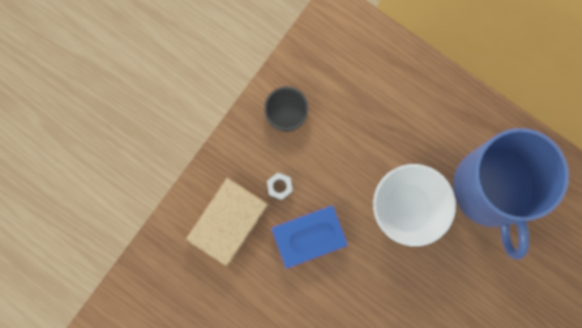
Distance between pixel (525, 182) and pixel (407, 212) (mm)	139 mm
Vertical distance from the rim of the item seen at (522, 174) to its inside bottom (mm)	91 mm
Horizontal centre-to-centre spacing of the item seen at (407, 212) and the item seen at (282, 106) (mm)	177 mm
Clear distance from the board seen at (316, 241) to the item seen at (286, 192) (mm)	26 mm
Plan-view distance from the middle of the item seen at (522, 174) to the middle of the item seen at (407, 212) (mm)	101 mm
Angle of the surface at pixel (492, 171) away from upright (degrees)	90°
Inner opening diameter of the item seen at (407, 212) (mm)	84 mm
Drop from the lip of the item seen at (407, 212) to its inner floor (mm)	36 mm
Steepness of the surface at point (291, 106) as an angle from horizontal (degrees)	0°
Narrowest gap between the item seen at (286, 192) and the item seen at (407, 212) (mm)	93 mm
